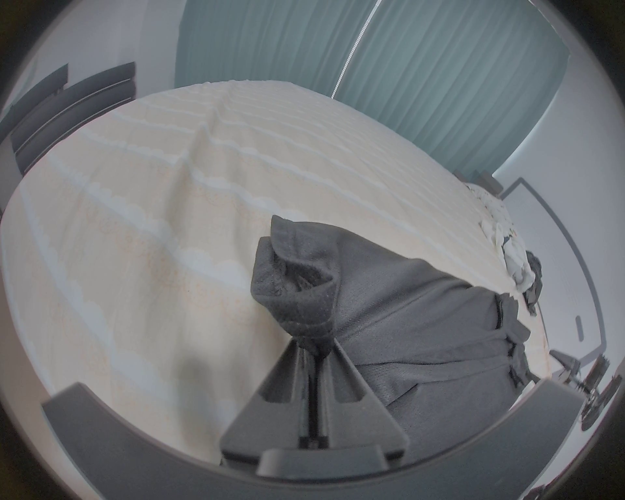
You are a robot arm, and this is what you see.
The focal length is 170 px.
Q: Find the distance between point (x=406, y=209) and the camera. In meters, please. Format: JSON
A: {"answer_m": 0.248}
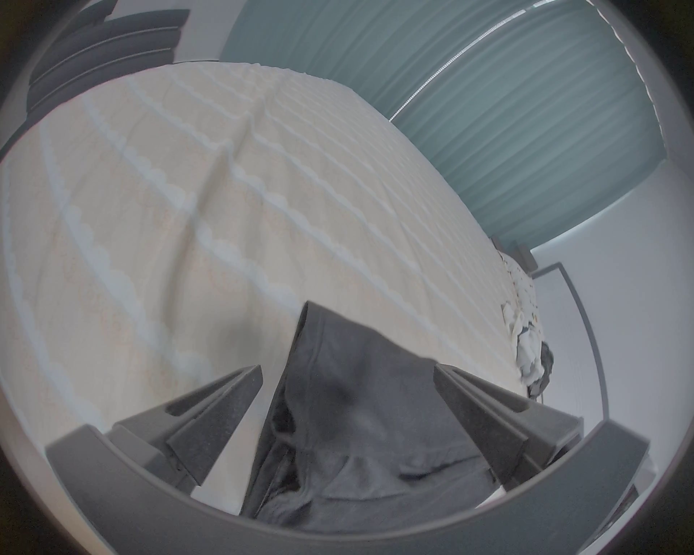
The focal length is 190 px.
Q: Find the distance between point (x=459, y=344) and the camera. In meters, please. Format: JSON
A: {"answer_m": 0.270}
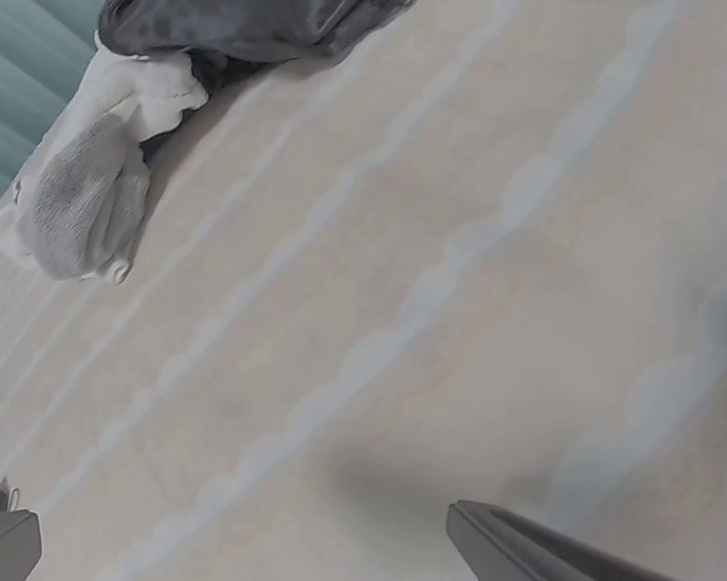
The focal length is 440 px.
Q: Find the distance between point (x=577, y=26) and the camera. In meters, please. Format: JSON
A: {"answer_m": 0.175}
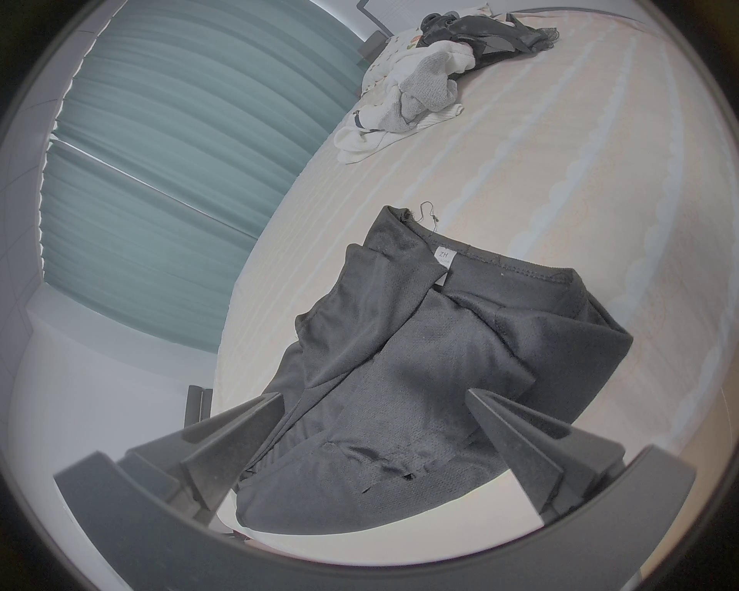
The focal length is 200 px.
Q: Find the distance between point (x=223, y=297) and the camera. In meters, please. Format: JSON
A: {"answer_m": 1.674}
